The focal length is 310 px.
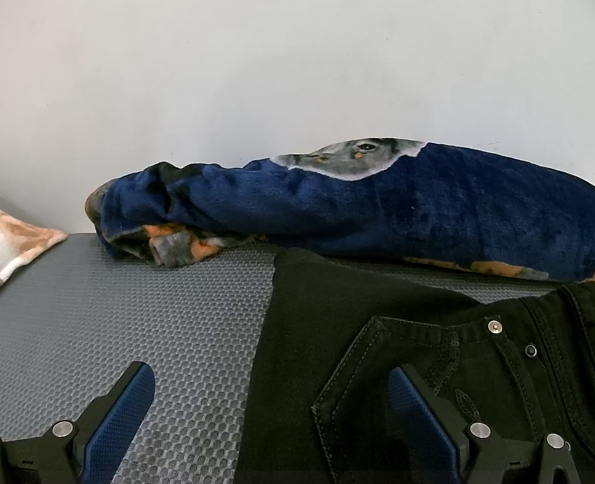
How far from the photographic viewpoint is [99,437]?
53 millimetres

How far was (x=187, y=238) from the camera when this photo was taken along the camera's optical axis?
0.28 m

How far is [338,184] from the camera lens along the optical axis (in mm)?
242

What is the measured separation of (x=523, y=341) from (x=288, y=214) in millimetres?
200

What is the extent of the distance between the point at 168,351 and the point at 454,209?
247mm

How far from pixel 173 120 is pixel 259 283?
9.52 inches

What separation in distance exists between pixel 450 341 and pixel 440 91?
0.28m

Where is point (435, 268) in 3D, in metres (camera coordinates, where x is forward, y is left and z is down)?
(0.273, -0.133, 0.022)

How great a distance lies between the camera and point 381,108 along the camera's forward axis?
12.50 inches

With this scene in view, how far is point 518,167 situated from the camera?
0.795ft

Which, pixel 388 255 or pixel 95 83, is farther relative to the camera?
pixel 95 83

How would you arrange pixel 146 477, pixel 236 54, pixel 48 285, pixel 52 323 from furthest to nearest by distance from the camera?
1. pixel 236 54
2. pixel 48 285
3. pixel 52 323
4. pixel 146 477

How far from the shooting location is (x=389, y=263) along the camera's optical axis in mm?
276

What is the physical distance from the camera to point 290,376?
120 millimetres

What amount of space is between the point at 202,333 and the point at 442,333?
6.27 inches

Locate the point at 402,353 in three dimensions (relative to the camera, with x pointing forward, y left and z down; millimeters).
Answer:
(139, -53, 53)

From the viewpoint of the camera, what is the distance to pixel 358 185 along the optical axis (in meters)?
0.24

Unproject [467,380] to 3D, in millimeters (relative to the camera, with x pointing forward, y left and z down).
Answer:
(130, -90, 68)

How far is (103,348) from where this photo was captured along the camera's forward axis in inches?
7.13

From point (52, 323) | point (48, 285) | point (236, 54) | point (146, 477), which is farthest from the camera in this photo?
point (236, 54)

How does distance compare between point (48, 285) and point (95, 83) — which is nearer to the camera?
point (48, 285)

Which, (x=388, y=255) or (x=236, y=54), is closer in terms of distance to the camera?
(x=388, y=255)

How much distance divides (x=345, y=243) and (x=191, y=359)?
0.513 ft
